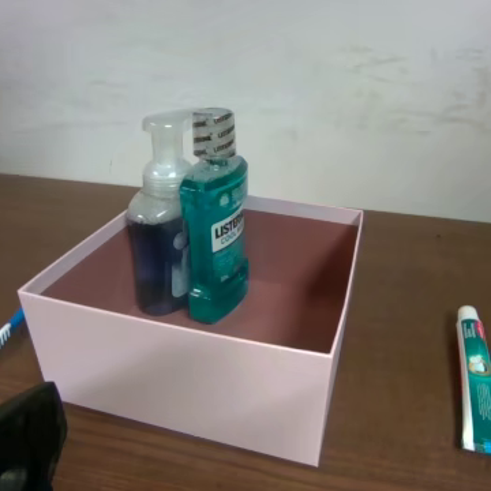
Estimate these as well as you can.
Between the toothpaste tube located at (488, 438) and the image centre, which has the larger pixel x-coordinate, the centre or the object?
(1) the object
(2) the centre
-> 1
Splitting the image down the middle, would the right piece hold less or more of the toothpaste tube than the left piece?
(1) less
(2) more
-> 2
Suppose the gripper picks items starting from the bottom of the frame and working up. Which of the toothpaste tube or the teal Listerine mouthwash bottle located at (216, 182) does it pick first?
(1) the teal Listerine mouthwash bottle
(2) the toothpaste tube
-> 2
